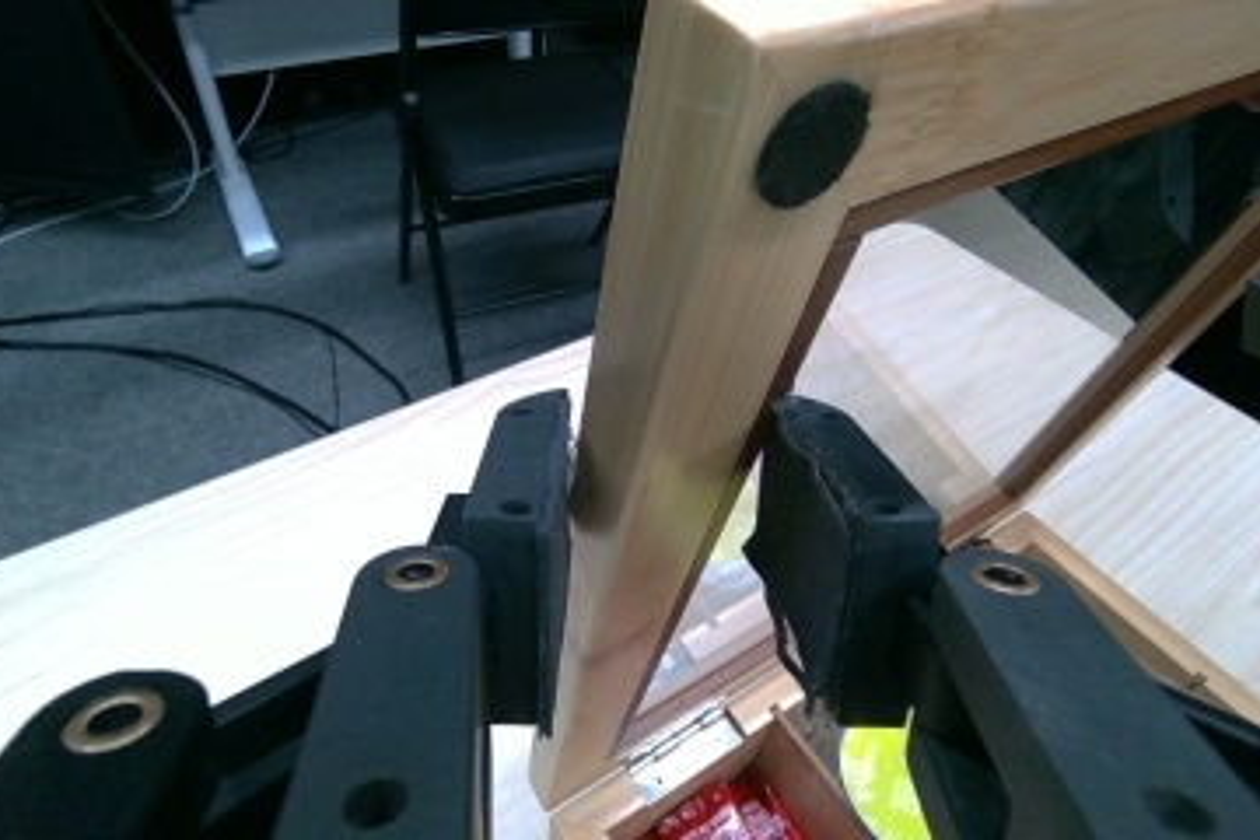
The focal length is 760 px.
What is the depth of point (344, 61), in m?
2.095
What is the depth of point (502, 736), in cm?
31.1
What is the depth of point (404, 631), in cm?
6.2
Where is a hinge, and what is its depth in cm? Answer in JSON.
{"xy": [680, 750], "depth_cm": 23.9}
